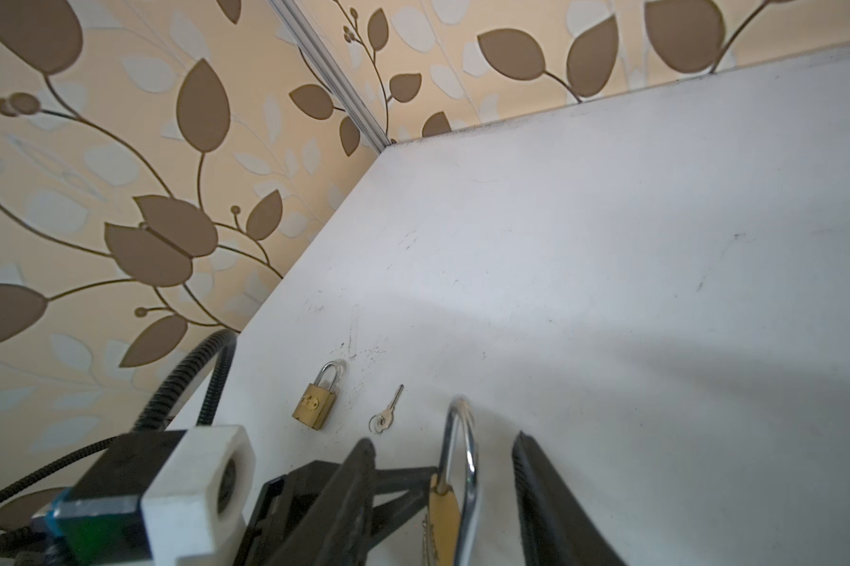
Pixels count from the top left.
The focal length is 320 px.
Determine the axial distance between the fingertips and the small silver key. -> approximately 16.6 cm
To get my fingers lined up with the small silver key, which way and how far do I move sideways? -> left: 6.2 cm
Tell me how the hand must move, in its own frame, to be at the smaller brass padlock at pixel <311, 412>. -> left: 15.0 cm / down: 21.1 cm / forward: 19.9 cm
